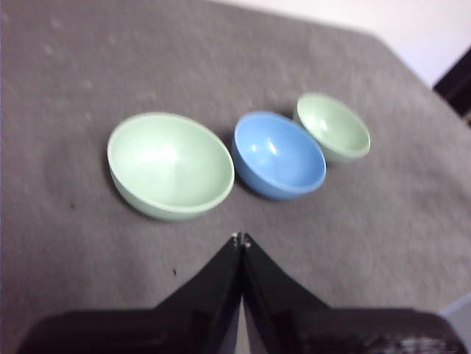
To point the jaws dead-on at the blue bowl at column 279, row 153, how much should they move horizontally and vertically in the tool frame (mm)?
right: 57, down: 70
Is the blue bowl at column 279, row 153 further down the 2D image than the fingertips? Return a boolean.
false
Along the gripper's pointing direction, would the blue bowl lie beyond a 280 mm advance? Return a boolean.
true
